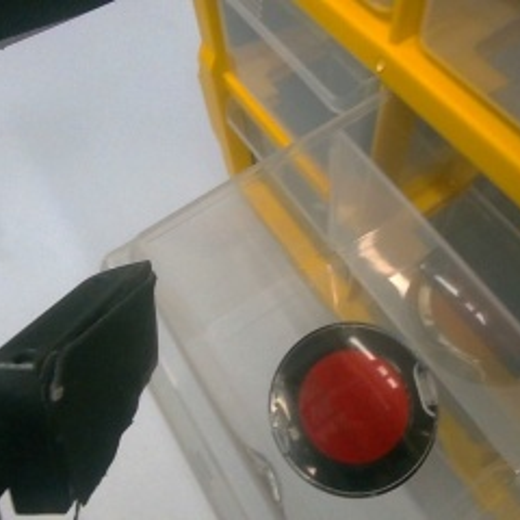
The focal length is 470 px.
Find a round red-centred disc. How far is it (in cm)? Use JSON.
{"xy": [354, 397], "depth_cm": 17.1}
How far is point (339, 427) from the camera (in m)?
0.166
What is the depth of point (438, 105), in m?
0.123
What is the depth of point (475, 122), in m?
0.117
